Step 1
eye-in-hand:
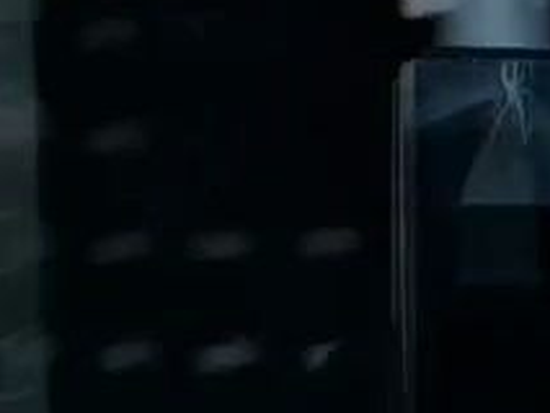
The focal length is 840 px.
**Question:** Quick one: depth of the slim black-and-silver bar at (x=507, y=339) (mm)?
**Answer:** It's roughly 93 mm from the lens.

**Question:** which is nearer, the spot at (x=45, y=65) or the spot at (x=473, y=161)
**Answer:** Looks like the spot at (x=473, y=161).

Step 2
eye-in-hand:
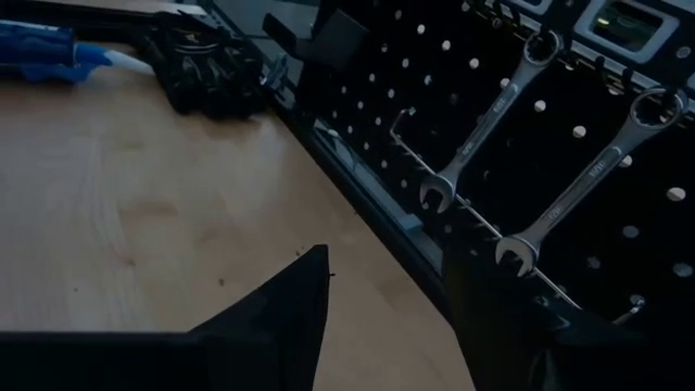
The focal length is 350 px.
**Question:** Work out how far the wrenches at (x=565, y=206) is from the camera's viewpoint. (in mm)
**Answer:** I'd say 223 mm.

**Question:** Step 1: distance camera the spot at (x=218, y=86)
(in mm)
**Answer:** 245 mm or so.

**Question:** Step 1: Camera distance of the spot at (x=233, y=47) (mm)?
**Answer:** It's roughly 243 mm from the lens.

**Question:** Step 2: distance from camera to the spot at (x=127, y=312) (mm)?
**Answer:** 243 mm, roughly.

